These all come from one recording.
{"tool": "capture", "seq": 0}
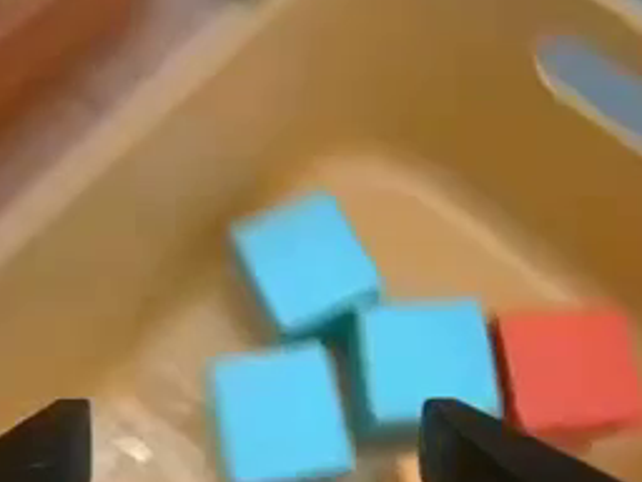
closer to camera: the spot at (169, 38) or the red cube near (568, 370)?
Closer: the red cube near (568, 370)
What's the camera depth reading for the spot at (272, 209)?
Estimated at 0.233 m.
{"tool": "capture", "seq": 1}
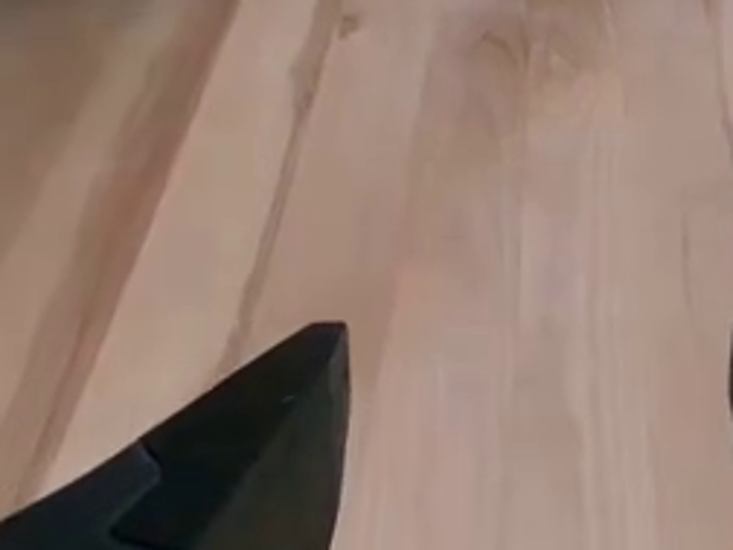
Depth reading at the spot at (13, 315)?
0.332 m or so.
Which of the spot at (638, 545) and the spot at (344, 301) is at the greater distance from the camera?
The spot at (344, 301) sits farther back.
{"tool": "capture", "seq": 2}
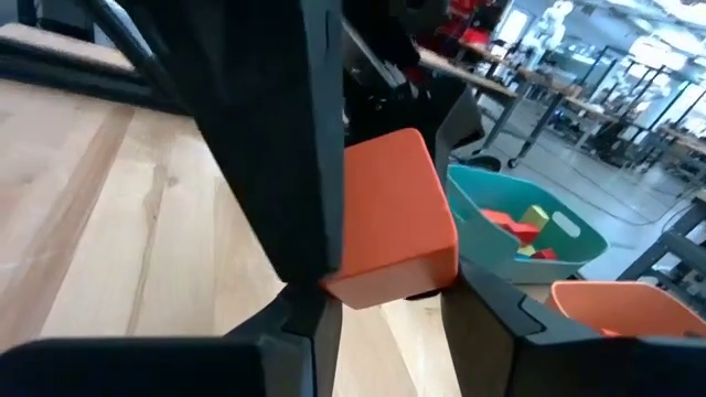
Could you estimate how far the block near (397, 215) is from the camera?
Around 0.068 m.
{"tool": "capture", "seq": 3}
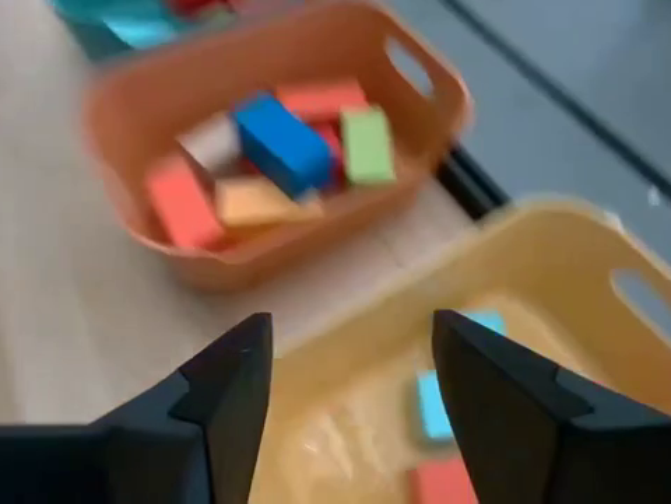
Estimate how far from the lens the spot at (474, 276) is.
0.242 m, roughly.
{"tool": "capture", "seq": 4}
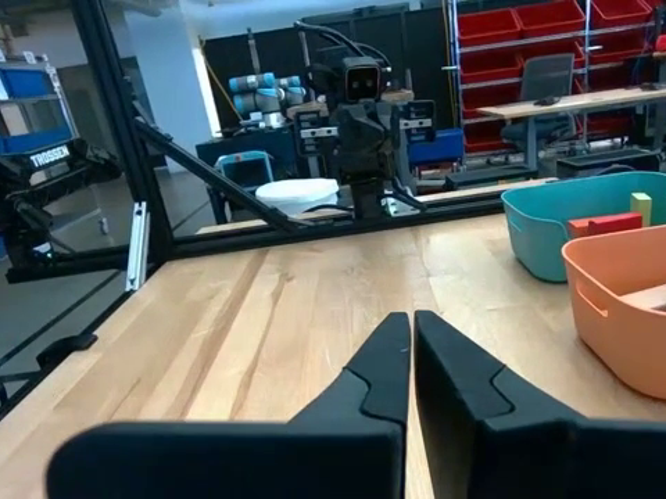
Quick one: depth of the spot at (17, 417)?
Approximately 0.425 m.
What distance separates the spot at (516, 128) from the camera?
Maybe 3.357 m.
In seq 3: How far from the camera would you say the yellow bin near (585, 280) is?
Depth: 0.237 m.
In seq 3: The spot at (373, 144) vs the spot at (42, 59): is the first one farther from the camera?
No.
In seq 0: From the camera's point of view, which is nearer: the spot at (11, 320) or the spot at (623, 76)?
The spot at (11, 320), it seems.
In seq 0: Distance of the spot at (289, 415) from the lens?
I'd say 0.185 m.
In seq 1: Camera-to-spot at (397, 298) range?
Depth: 0.346 m.
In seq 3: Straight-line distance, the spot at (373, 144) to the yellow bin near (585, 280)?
My estimate is 0.145 m.
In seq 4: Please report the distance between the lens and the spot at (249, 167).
It's about 2.749 m away.
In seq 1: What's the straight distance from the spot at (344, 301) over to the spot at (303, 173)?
I get 0.066 m.
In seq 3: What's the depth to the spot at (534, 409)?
Roughly 0.066 m from the viewpoint.
